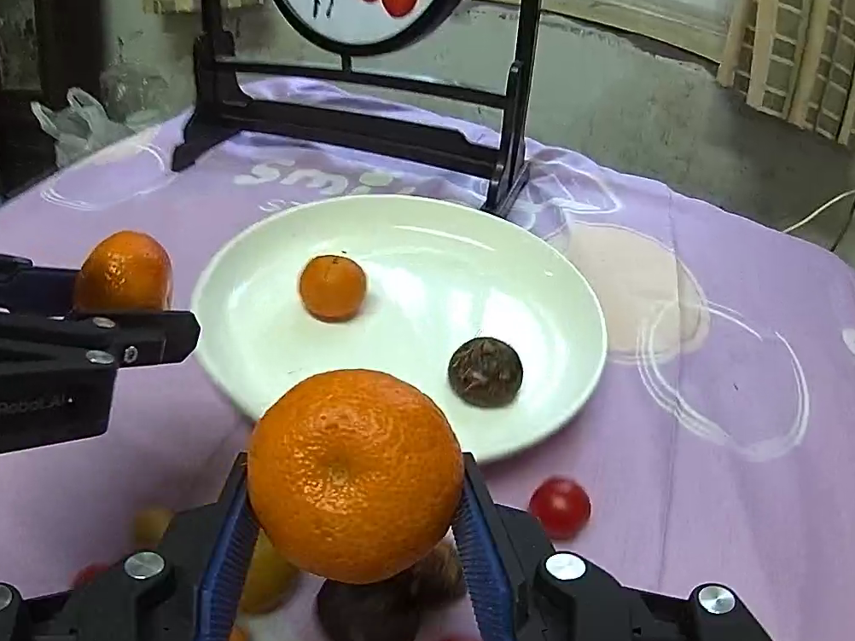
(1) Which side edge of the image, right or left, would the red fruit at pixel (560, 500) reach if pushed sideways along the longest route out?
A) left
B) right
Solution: A
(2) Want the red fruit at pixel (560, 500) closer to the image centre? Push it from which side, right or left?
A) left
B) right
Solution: B
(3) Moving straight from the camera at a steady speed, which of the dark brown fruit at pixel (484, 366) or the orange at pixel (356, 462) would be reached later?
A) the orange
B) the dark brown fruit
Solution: B
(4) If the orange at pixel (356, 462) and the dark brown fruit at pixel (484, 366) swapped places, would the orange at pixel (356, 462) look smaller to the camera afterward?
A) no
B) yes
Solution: B
